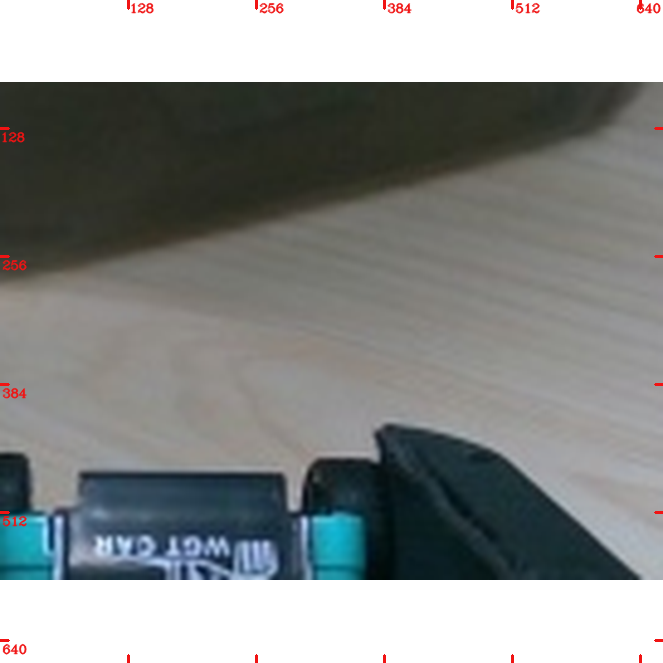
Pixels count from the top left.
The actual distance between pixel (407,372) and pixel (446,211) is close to 5.5 cm.
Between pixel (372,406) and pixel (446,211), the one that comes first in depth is pixel (372,406).
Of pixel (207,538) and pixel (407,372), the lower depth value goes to pixel (207,538).
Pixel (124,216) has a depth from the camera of 23.6 cm.
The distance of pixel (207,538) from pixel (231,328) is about 15.1 cm.
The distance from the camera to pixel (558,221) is 27.5 cm.
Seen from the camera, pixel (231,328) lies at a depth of 23.3 cm.
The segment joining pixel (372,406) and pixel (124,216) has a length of 6.9 cm.
